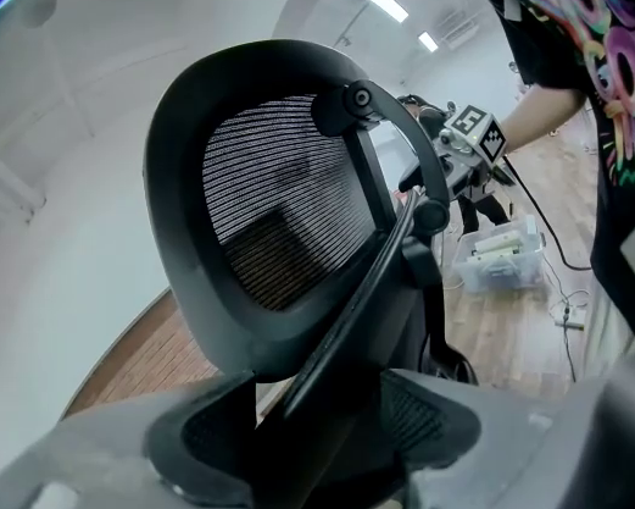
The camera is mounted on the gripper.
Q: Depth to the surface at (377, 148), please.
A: 2.453 m
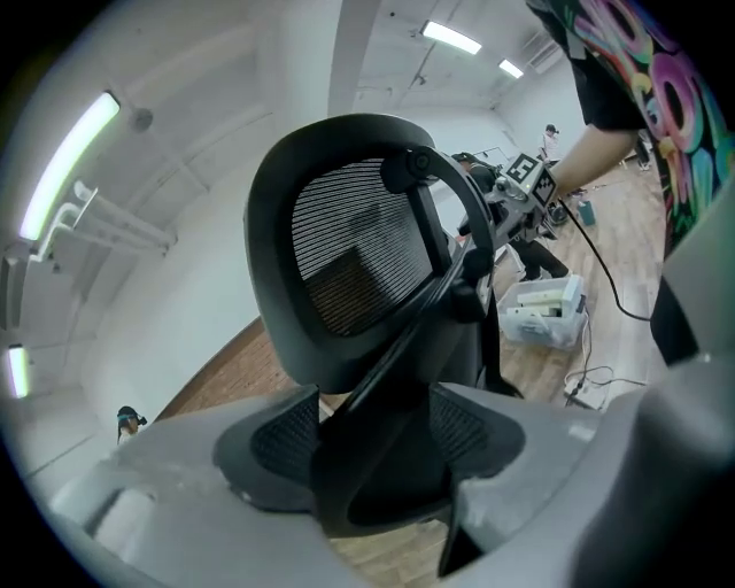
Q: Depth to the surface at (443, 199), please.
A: 2.080 m
